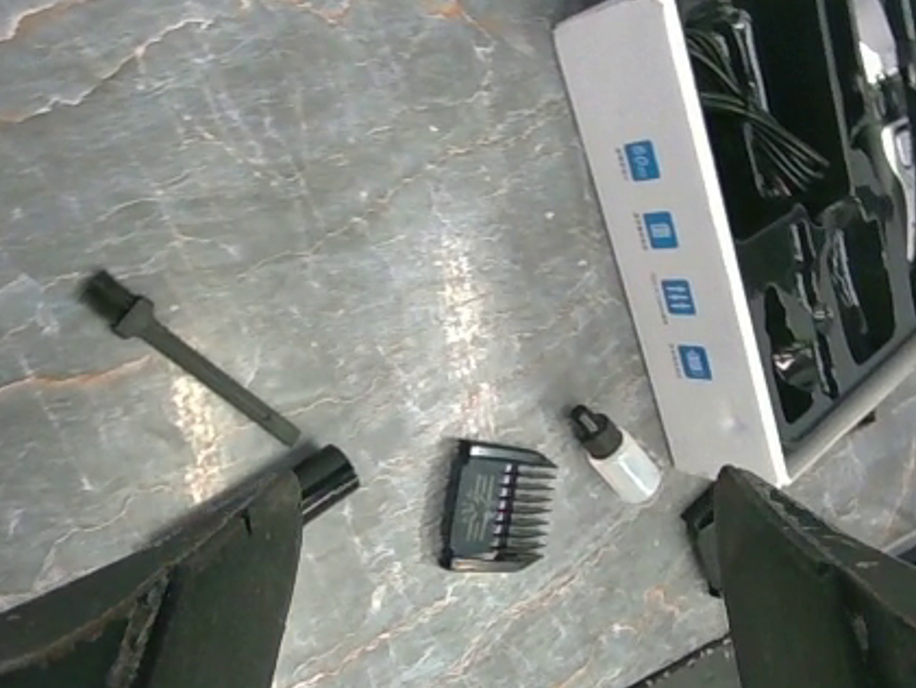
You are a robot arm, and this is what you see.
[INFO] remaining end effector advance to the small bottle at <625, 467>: 11.9 centimetres.
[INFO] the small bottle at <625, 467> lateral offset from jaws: Right: 4.9 centimetres.
